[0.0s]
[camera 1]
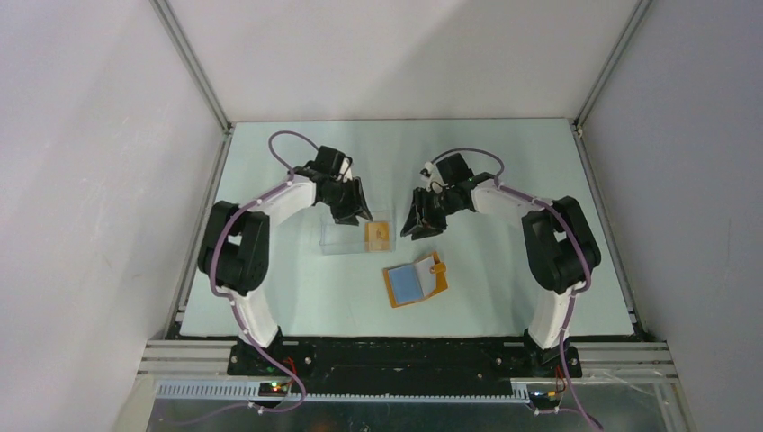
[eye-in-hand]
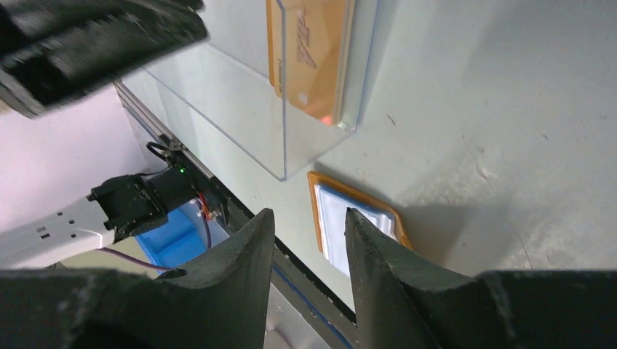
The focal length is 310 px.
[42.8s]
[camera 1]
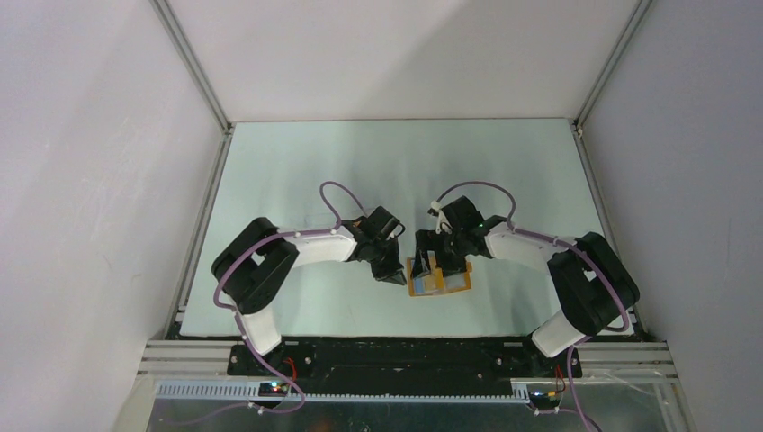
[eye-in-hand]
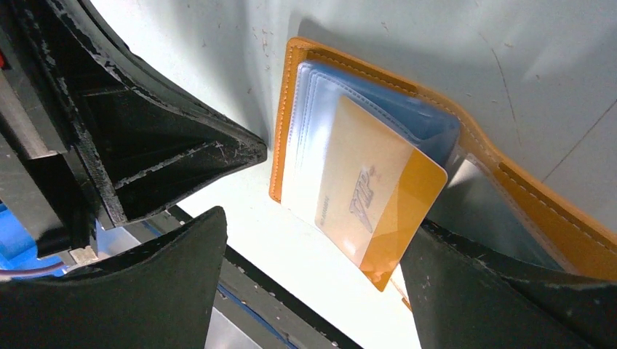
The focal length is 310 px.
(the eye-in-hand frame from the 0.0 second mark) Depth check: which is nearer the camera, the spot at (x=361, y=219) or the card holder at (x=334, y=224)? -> the spot at (x=361, y=219)
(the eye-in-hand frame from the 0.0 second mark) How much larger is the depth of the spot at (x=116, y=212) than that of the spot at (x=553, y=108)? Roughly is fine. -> roughly 311 millimeters
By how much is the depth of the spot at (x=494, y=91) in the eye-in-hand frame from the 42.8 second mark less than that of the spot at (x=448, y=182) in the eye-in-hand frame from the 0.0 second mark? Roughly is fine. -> 64 millimeters
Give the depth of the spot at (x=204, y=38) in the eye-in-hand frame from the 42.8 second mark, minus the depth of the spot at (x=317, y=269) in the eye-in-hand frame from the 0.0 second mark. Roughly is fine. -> -187 millimeters
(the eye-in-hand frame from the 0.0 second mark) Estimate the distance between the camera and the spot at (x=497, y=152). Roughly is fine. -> roughly 142 millimeters
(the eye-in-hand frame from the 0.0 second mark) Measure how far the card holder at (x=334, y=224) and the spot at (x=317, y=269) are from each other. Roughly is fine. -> roughly 115 millimeters
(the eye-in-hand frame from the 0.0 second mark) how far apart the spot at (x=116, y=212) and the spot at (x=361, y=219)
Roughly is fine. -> roughly 423 millimeters
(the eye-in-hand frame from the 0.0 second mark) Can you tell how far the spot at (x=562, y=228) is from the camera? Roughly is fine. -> roughly 137 millimeters
